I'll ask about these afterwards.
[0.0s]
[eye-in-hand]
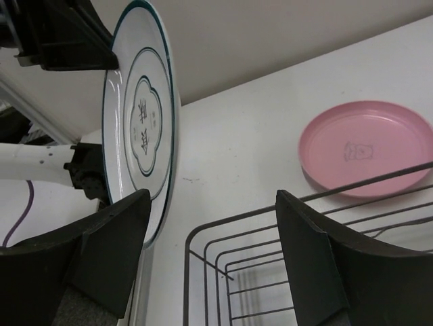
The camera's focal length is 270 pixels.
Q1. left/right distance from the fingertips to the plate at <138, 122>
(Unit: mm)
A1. left 62 millimeters

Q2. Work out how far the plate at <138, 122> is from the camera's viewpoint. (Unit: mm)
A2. 214 millimeters

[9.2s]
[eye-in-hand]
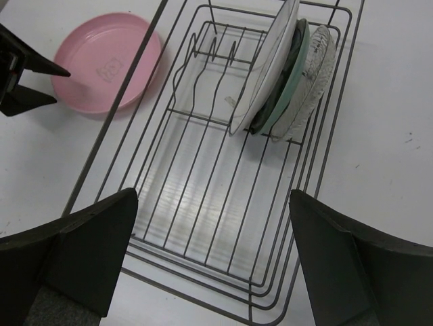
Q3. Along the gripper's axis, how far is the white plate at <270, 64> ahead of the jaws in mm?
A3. 148 millimeters

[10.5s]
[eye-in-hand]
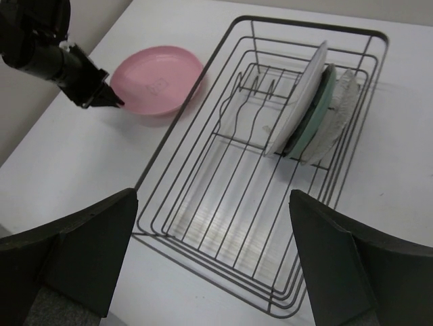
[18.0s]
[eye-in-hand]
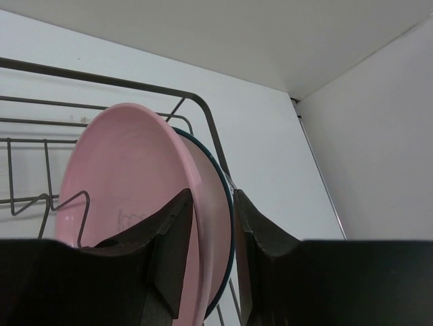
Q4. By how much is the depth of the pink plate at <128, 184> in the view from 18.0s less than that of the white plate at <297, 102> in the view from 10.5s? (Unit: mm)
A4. 95 millimeters

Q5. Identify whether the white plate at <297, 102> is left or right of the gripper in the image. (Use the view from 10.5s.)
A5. right

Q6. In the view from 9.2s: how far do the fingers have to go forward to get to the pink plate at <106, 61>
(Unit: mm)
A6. 356 millimeters

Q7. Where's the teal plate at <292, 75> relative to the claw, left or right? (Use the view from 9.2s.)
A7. right

